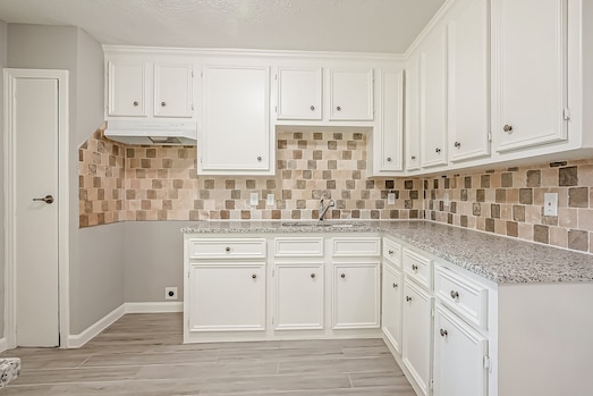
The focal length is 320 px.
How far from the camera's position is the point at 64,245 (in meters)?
2.50

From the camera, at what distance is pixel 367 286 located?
260cm

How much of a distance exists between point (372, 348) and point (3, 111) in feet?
10.5

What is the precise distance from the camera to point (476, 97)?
167 cm

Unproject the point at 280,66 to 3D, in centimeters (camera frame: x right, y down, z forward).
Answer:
(-13, -112, 276)

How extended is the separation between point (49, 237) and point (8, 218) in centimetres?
30

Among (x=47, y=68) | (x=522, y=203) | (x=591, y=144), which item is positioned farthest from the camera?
(x=47, y=68)

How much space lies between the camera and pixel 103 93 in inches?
108

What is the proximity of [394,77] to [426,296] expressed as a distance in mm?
1933

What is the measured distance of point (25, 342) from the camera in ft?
8.27

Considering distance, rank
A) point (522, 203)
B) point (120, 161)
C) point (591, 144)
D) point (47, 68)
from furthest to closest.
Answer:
point (120, 161), point (47, 68), point (522, 203), point (591, 144)

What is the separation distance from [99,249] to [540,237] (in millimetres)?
3129

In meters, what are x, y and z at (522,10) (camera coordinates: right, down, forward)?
(0.96, -0.79, 1.32)

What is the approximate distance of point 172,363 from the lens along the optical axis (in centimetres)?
228

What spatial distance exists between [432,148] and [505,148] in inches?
31.9

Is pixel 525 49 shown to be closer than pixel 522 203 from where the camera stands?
Yes

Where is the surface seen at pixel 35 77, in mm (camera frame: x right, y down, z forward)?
(-1921, -890, 2474)

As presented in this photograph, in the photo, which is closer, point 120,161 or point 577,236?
point 577,236

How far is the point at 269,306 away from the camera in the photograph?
2.59 m

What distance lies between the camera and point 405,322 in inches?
79.9

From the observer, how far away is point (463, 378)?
1307 mm

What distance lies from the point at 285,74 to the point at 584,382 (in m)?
2.62

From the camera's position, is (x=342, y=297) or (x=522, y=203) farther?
(x=342, y=297)
